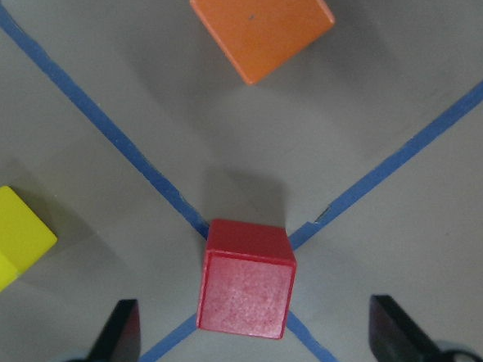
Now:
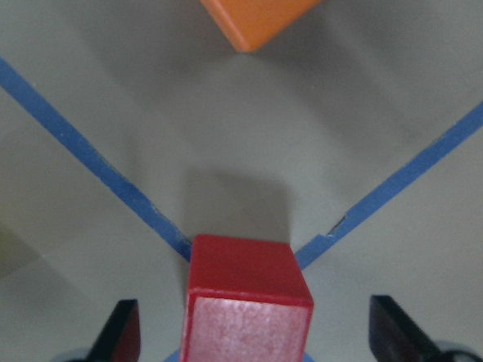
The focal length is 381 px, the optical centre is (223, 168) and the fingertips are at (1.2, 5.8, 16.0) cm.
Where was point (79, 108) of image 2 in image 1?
[130, 122]
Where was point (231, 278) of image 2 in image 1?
[237, 244]
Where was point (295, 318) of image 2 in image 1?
[282, 274]
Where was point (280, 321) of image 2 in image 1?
[271, 276]
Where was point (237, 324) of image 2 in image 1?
[240, 277]
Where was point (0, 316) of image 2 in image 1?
[61, 279]
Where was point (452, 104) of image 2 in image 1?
[409, 123]
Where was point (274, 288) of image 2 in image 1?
[268, 252]
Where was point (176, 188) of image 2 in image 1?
[198, 183]
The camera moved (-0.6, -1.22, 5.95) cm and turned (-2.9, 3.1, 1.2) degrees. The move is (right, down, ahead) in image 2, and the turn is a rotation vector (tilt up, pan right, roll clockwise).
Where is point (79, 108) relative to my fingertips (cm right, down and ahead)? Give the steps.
Same point in image 1: (130, 122)
Lens distortion: small
Corrected for the turn = (130, 122) rotated by (2.9, -3.1, -1.2) degrees = (106, 104)
Parallax in x = 106 - 79 = 27 px
Pixels from centre = 106 - 223 = -117 px
Depth = (focal length * move right - pixels from centre * move ahead) / parallax = (381 * (-0.6) - (-117) * 5.95) / 27 = (-228.6 - (-696.15)) / 27 = 467.55 / 27 = 17.3 cm
Right of the camera = (x - centre x) * depth / focal length = (79 - 223) * 17.3 / 381 = -6.5 cm
Down from the camera = (y - centre y) * depth / focal length = (108 - 168) * 17.3 / 381 = -2.7 cm
Offset = (right, down, depth) - fingertips = (-6.5, -2.7, 17.3) - (1.2, 5.8, 16.0) = (-7.7, -8.5, 1.3) cm
Between the fingers? no
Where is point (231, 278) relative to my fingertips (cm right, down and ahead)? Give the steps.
Same point in image 1: (237, 244)
Lens distortion: small
Corrected for the turn = (237, 244) rotated by (2.9, -3.1, -1.2) degrees = (218, 224)
Parallax in y = 224 - 278 = -54 px
Pixels from centre = 224 - 168 = 56 px
Depth = (focal length * move down - pixels from centre * move ahead) / parallax = (381 * (-1.22) - 56 * 5.95) / (-54) = (-464.82 - 333.2) / (-54) = -798.02 / (-54) = 14.8 cm
Right of the camera = (x - centre x) * depth / focal length = (231 - 223) * 14.8 / 381 = 0.3 cm
Down from the camera = (y - centre y) * depth / focal length = (278 - 168) * 14.8 / 381 = 4.3 cm
Offset = (right, down, depth) - fingertips = (0.3, 4.3, 14.8) - (1.2, 5.8, 16.0) = (-0.9, -1.5, -1.2) cm
Between the fingers? maybe
